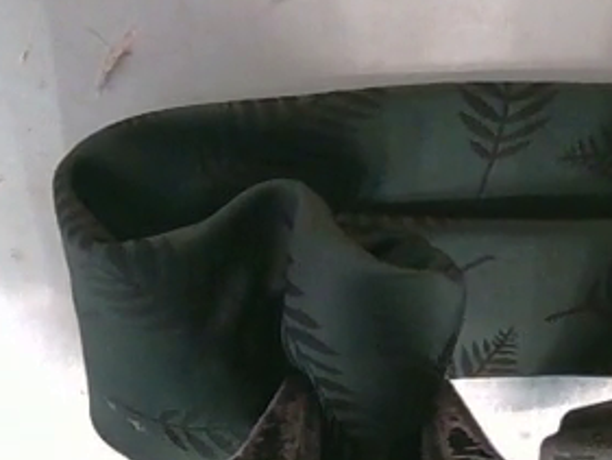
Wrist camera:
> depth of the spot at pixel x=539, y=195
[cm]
15.9 cm.
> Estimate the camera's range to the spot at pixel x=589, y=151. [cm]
15.7 cm.
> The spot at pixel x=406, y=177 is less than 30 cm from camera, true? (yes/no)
Yes.
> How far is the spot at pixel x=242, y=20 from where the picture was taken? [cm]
14.6 cm.
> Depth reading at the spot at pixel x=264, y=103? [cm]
14.9 cm.
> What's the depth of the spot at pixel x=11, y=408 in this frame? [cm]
16.8 cm.
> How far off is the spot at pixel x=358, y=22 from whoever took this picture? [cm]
14.8 cm.
